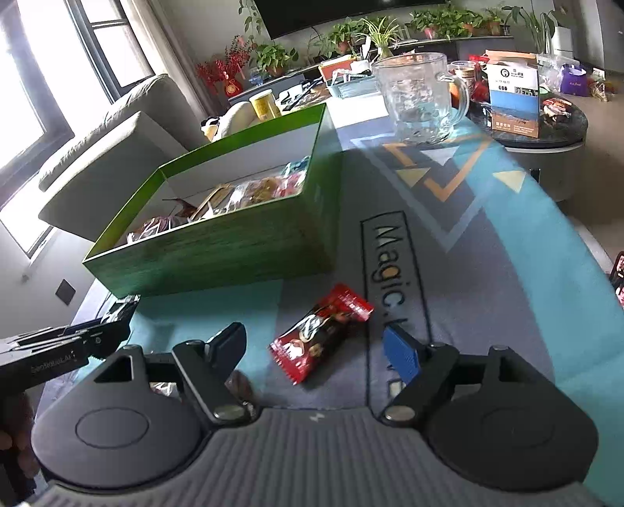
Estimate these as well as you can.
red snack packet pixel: 322,335
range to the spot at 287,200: 7 in
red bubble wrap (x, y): not visible
